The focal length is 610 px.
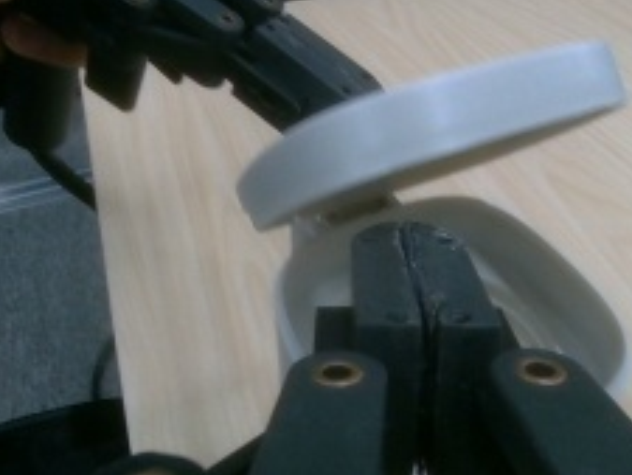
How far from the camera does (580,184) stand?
331 mm

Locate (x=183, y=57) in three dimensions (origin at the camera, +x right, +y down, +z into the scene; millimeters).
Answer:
(-35, -48, 165)

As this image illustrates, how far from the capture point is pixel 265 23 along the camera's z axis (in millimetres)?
175

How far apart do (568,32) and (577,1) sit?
6.4 centimetres

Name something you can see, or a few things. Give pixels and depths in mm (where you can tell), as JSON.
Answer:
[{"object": "container", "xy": [577, 302]}, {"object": "lid", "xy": [425, 133], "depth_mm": 140}]

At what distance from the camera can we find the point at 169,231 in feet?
1.028

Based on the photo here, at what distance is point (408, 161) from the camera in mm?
140

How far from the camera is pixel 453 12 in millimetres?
493

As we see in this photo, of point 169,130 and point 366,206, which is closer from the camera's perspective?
point 366,206

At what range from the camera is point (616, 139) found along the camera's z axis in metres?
0.360

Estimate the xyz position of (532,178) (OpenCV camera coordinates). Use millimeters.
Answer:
(121, -33, 336)

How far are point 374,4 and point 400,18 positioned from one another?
0.104 feet

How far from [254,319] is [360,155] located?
0.146 meters

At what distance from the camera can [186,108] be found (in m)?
0.397

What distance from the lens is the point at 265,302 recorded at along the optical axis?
0.278 metres

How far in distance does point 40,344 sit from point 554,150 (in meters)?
0.995

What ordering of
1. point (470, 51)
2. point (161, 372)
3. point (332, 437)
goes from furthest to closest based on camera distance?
1. point (470, 51)
2. point (161, 372)
3. point (332, 437)

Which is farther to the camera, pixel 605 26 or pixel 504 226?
pixel 605 26
